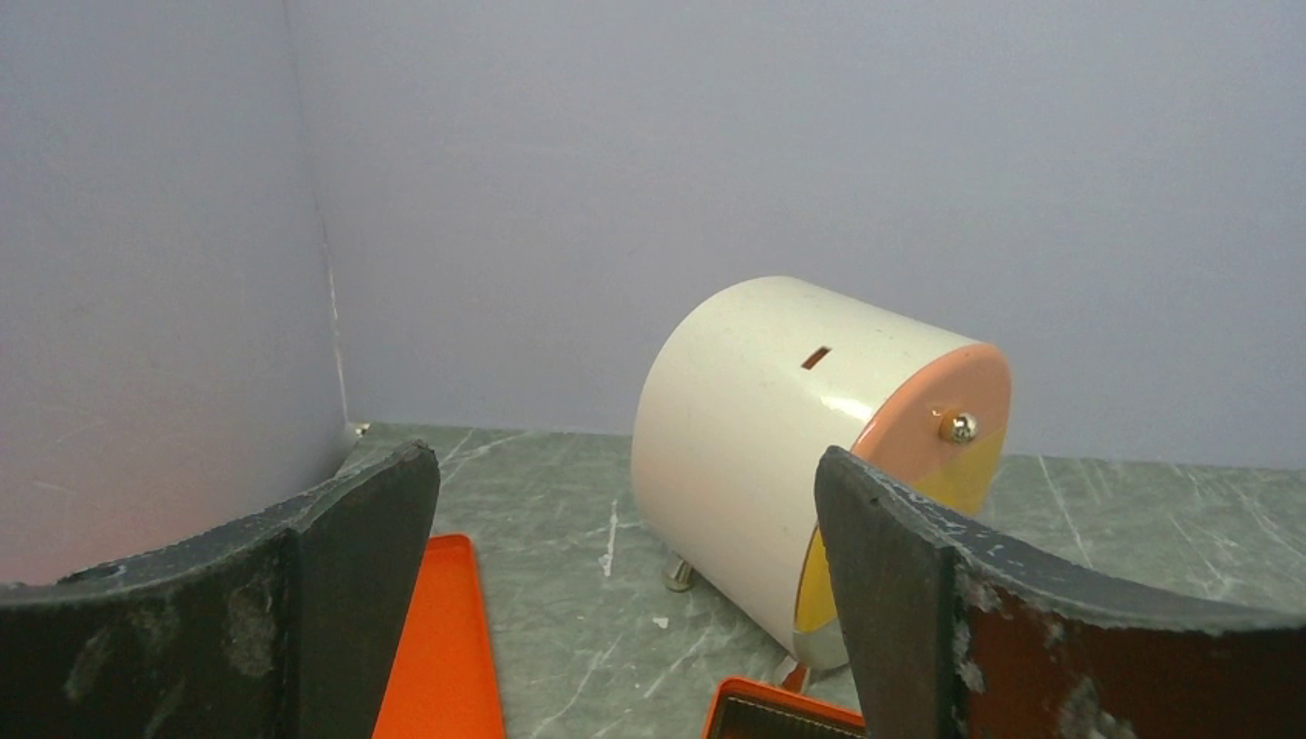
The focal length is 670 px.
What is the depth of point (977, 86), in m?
0.61
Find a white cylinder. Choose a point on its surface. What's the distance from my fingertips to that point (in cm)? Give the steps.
Where the fingertips would meet: at (623, 451), depth ~ 14.9 cm
White cylinder: at (770, 414), depth ~ 40.2 cm
Ahead = object depth - fingertip depth = 40.2 - 14.9 = 25.3 cm
Right of the fingertips ~ 7.8 cm
Down from the fingertips ~ 0.7 cm
Total distance = sqrt(ahead**2 + right**2 + down**2) = sqrt(25.3**2 + 7.8**2 + 0.7**2) = 26.5 cm
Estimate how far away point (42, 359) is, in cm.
35.3
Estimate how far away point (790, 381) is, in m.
0.40
